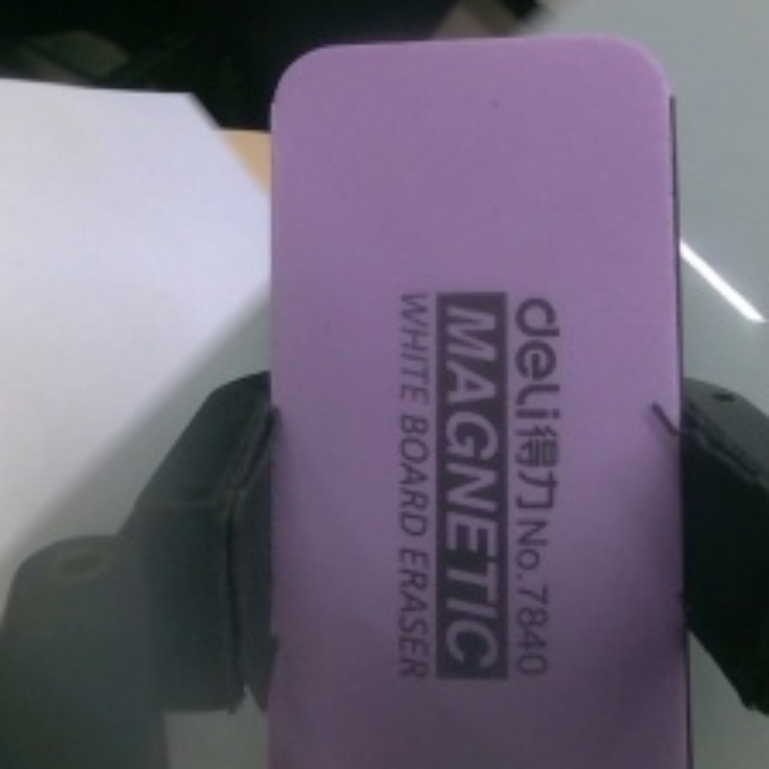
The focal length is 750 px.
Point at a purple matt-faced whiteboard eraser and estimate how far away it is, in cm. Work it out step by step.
Location: (478, 619)
Endpoints: (279, 417), (678, 417)
Apparent size = 678 − 279 = 399 px
Physical size ≈ 4.5 cm
Distance = focal length × physical size ÷ apparent size = 750 × 4.5 ÷ 399 = 8.5 cm
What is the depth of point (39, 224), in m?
0.35
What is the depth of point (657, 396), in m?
0.08
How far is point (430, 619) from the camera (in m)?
0.09
